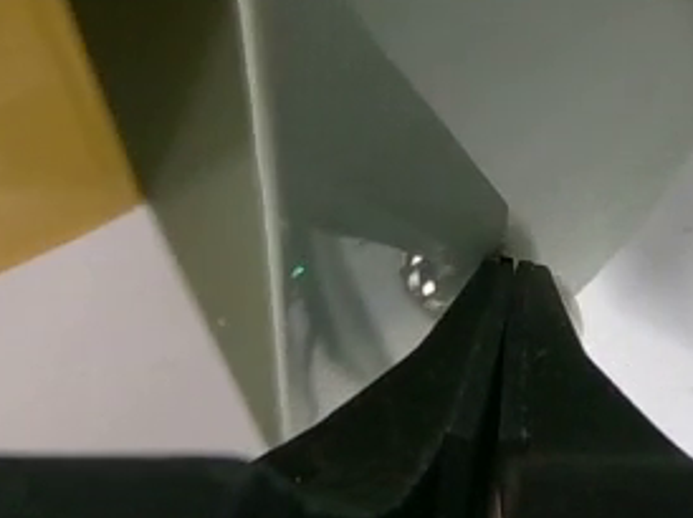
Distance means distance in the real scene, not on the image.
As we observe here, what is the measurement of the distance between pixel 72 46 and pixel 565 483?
0.651ft

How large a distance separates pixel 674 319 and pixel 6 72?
0.159 meters

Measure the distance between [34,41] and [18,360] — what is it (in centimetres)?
50.5

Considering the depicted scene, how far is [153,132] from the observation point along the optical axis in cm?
27.9

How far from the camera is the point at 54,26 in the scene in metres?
0.208

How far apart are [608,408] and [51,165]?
0.186 metres

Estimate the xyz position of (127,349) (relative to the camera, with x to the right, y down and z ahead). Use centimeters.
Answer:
(-13.9, 5.8, 70.1)

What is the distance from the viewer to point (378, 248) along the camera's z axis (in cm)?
14.6

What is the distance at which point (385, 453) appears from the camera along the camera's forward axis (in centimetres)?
8.1

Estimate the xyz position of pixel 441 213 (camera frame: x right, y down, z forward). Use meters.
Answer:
(0.014, -0.007, 0.147)

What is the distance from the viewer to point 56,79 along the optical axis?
0.726 feet

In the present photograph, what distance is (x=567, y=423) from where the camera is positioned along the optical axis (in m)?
0.085

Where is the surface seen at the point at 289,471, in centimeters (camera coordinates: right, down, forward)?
(-0.4, 1.5, 7.7)

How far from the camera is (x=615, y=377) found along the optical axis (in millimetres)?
290

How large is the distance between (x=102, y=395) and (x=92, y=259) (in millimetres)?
92

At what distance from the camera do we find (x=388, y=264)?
0.491 feet

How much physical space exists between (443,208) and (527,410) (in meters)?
0.062

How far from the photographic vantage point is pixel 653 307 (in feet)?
0.800
